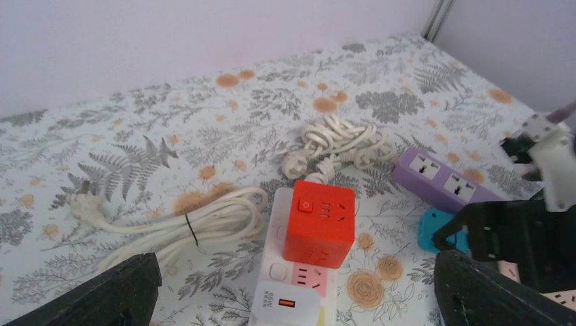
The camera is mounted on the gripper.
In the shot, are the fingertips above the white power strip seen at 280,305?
Yes.

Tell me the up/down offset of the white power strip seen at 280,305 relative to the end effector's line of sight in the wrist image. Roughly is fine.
Just 121 mm down.

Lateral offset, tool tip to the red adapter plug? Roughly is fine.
Probably 22 mm right.

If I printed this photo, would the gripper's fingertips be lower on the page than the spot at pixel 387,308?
No.

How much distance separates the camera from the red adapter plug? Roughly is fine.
Approximately 256 mm.

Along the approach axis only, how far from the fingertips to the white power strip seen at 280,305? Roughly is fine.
That'd be 84 mm.

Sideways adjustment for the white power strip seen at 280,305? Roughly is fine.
It comes to 9 mm left.

